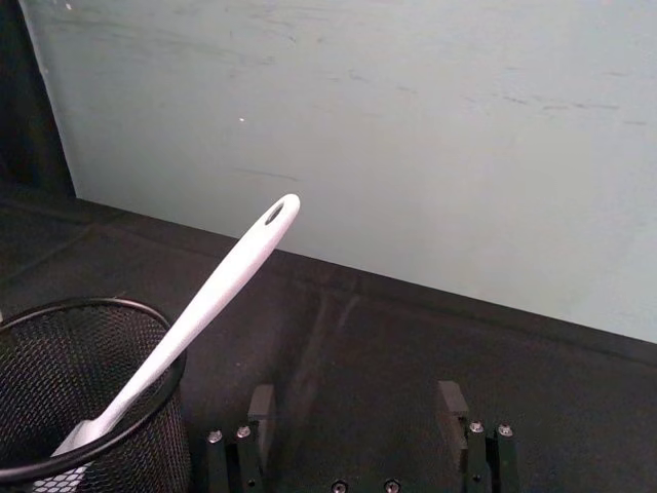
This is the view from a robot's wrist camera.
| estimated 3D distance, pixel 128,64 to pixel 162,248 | 48.6cm |
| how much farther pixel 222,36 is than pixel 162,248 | 23.5cm |
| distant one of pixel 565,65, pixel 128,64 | pixel 128,64 |
